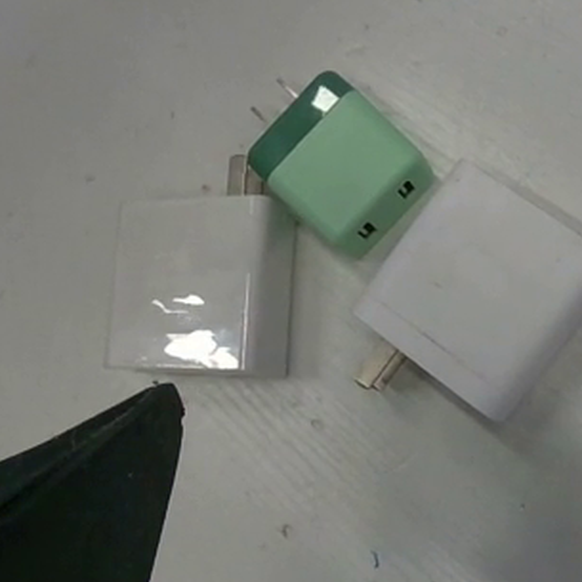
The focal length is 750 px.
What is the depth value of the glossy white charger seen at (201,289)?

9.2 inches.

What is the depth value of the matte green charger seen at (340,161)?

9.0 inches.

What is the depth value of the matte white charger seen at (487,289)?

8.1 inches.

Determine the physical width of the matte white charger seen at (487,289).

2.2 inches.

